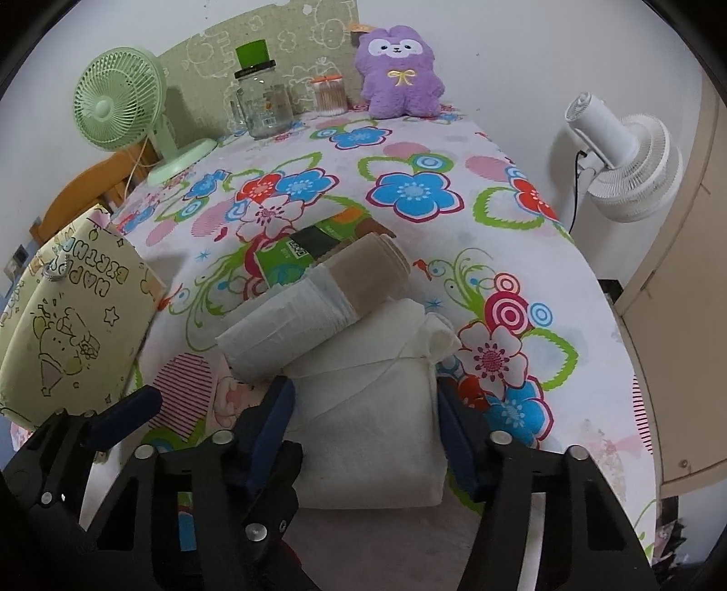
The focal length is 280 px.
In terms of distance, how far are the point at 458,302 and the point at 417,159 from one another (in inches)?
7.46

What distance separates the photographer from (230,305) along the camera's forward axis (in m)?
0.172

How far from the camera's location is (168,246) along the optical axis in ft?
0.778

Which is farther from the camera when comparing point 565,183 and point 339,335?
point 565,183

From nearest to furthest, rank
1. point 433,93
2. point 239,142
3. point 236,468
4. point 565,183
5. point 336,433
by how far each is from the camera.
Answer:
point 236,468 < point 336,433 < point 433,93 < point 239,142 < point 565,183

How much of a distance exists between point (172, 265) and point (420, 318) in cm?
22.7

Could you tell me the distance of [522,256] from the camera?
16.4 cm

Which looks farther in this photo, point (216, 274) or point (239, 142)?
point (239, 142)

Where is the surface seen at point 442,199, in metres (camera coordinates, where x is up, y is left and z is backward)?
(0.091, -0.066, -0.210)

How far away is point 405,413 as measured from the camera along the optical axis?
0.097 metres

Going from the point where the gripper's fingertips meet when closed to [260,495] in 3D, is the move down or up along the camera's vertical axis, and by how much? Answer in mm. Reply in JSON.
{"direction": "down", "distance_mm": 22}

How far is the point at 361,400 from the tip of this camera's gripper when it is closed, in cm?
2.6

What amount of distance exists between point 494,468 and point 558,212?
0.849m

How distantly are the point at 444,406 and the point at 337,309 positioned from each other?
2.24 inches

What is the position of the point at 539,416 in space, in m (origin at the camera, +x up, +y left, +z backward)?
(-0.049, -0.084, -0.106)

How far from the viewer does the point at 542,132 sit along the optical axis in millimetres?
458

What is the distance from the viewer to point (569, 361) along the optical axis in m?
0.118

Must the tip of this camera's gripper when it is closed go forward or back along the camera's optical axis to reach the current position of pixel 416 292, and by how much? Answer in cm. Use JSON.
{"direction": "forward", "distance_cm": 2.8}

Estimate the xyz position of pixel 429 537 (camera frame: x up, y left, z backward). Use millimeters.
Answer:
(-92, -28, -84)

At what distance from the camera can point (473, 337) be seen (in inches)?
5.34

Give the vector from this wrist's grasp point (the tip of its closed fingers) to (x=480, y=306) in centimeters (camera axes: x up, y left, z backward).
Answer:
(3.9, -6.5, -1.7)

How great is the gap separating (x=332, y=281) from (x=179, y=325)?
0.430ft

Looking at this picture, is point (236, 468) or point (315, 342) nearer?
point (236, 468)

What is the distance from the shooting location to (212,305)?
0.175 metres

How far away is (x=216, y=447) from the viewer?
6.6 cm

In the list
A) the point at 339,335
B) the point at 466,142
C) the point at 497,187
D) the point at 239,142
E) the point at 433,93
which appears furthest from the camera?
the point at 239,142

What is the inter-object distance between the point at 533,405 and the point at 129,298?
10.12 inches
